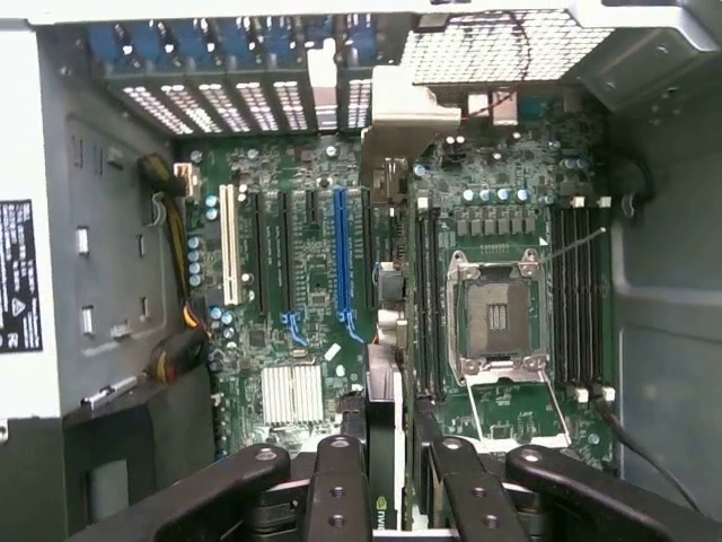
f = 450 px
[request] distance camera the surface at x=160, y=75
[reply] It's 8.7 inches away.
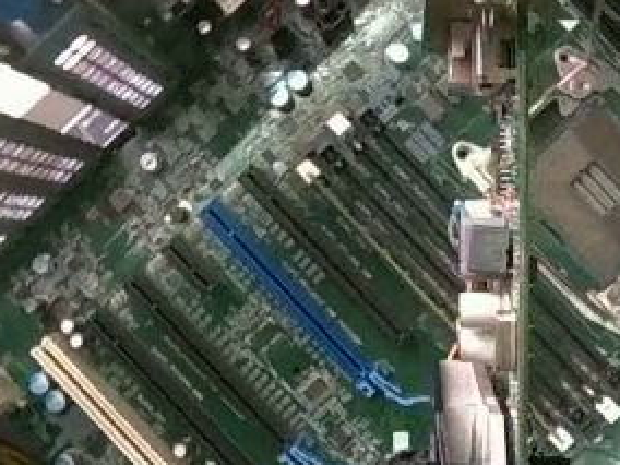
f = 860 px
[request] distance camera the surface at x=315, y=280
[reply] It's 13.4 inches away.
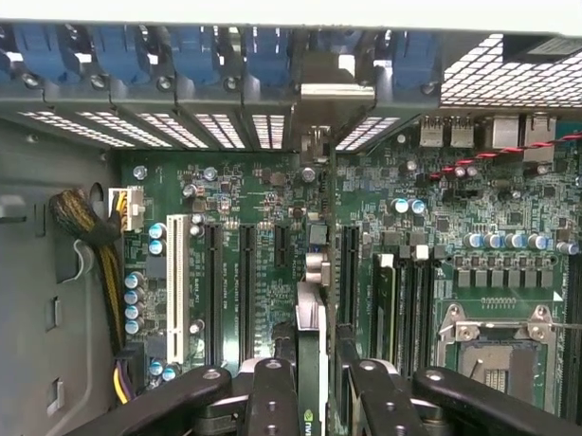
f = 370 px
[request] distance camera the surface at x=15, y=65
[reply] It's 4.3 inches away.
